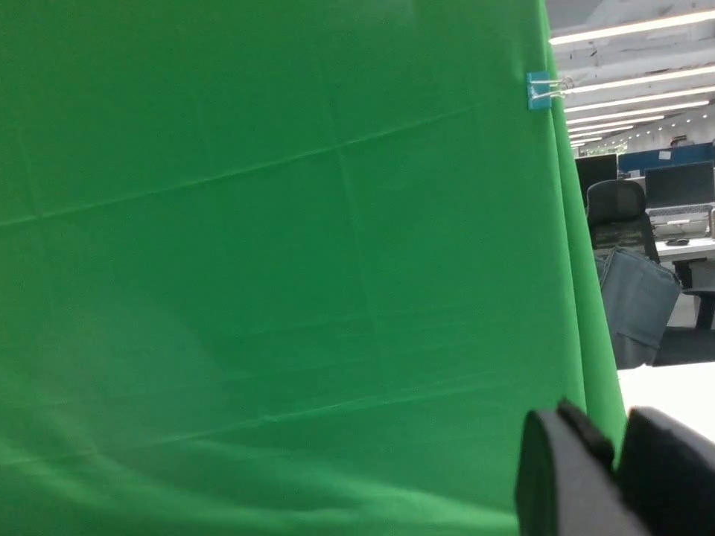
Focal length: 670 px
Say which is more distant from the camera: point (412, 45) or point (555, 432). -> point (412, 45)
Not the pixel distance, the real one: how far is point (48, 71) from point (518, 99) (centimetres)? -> ~41.1 centimetres
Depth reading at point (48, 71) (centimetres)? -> ~59.2 centimetres
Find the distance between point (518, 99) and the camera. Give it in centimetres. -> ~57.6 centimetres
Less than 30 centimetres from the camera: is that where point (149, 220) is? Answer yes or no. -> no
